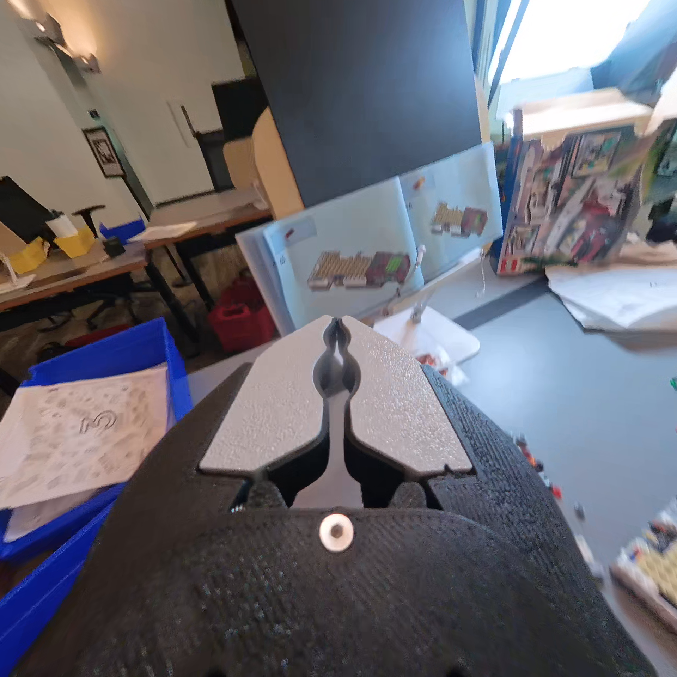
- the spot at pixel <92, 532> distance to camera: 26 cm.
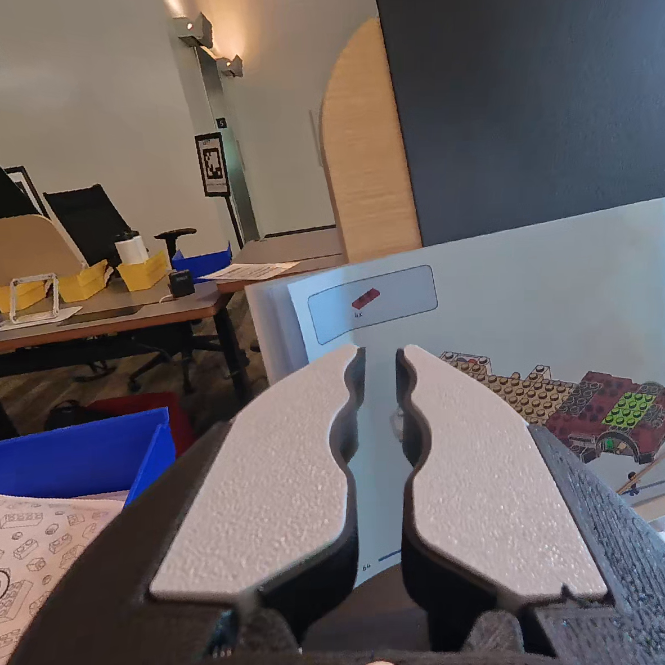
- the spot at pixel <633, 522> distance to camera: 7 cm.
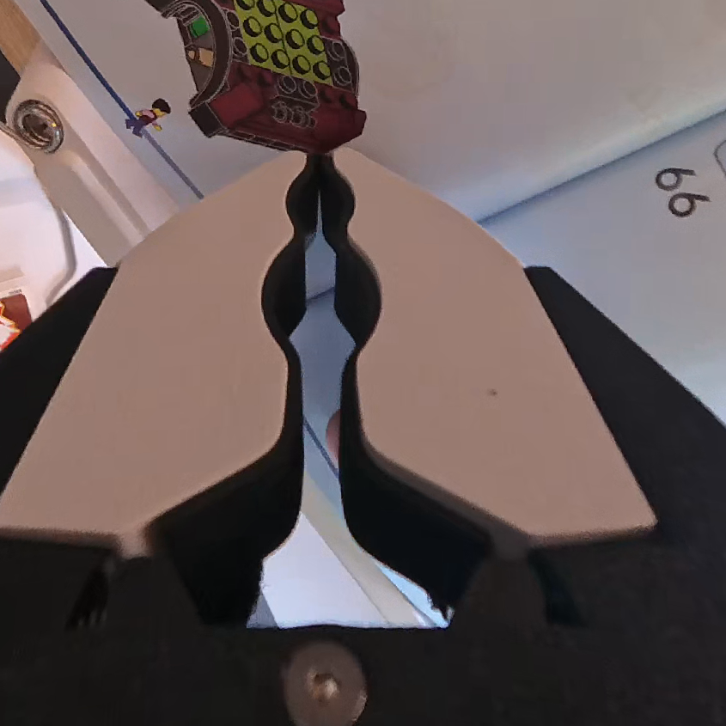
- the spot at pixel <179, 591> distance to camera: 6 cm.
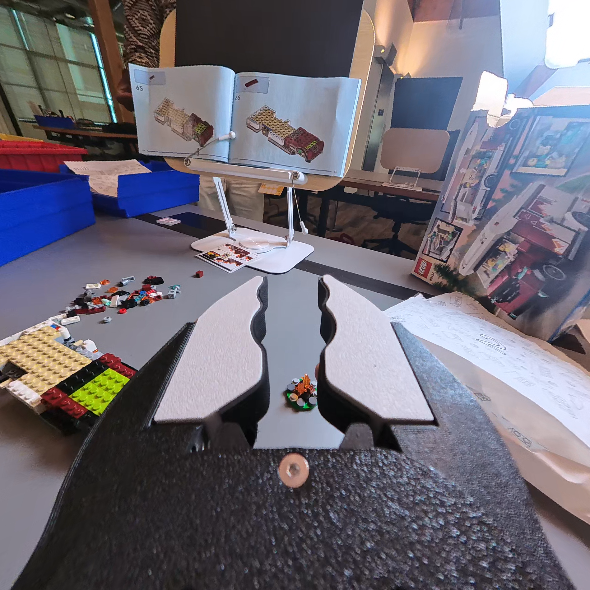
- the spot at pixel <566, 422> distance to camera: 18 cm.
